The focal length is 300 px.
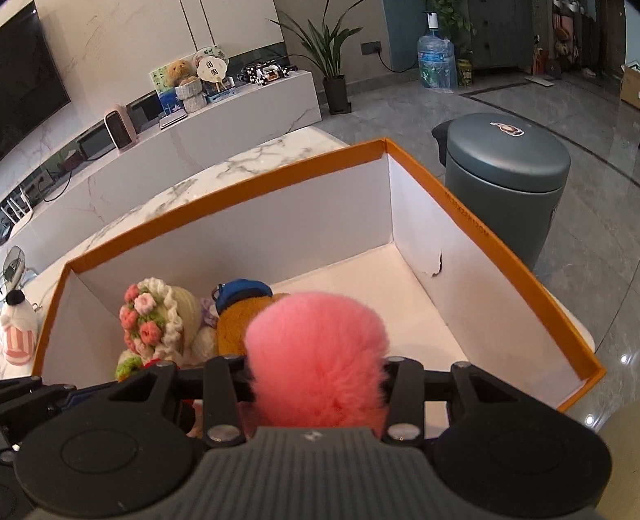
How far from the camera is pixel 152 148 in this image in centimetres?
127.3

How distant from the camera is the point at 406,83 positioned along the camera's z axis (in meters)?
1.984

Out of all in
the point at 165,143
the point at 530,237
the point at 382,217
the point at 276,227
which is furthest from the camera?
the point at 165,143

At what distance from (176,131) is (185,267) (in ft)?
4.450

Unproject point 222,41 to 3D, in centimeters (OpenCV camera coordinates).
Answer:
(-53.1, -121.8, 132.3)

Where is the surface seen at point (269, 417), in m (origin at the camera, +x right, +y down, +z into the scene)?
(-0.016, 0.049, 0.087)

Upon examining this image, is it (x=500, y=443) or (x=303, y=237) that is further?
(x=303, y=237)

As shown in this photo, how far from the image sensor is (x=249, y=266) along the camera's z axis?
0.269 metres

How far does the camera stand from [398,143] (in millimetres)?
1326

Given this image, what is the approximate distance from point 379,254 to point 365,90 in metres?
2.043

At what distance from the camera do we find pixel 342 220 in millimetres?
268

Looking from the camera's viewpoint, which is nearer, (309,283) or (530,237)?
(309,283)

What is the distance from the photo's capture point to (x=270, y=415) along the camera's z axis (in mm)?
87

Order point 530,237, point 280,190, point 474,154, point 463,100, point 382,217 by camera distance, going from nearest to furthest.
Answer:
1. point 280,190
2. point 382,217
3. point 474,154
4. point 530,237
5. point 463,100

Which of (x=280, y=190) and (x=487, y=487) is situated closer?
(x=487, y=487)

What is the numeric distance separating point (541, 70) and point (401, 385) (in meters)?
3.724

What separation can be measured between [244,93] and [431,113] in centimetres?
103.0

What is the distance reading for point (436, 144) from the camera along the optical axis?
1.270 m

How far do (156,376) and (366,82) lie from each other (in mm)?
2264

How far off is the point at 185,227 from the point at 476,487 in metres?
0.238

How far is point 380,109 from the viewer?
165.3cm

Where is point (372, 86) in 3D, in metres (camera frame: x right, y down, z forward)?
(0.378, -1.243, 1.928)

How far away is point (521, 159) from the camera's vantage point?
39.6 cm
